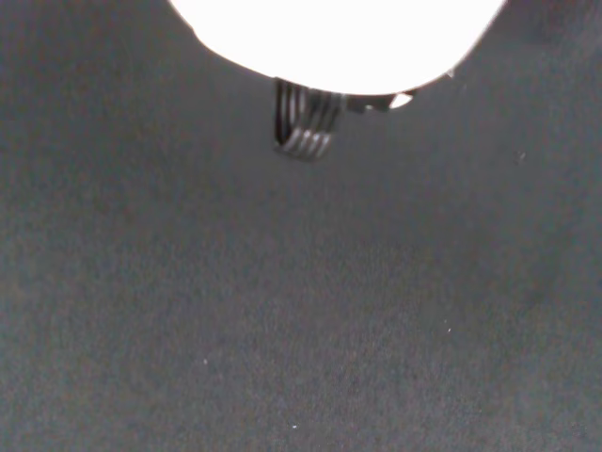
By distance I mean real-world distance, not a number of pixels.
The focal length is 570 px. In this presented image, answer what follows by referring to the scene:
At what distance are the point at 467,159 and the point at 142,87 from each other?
0.433ft

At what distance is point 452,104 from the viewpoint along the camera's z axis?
23.0cm

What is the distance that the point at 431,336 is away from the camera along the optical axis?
234 mm

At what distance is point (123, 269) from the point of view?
0.758 feet

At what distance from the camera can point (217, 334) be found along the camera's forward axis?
0.23m

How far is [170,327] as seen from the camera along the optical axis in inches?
9.15

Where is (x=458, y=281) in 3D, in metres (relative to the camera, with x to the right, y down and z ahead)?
(0.063, 0.022, 0.233)

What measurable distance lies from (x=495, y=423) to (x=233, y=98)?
0.17m

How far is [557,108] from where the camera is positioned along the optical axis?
230mm

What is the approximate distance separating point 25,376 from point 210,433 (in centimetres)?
7.7

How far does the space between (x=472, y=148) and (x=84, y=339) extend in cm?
17.3

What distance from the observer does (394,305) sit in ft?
0.77

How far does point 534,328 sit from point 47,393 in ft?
0.65

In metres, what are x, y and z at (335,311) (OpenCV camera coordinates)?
(0.013, 0.034, 0.233)

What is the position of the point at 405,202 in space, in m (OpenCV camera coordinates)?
(0.041, -0.010, 0.232)

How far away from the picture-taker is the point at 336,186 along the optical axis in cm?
23.1

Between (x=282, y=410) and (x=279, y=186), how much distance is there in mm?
91

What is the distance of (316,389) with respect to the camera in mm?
234
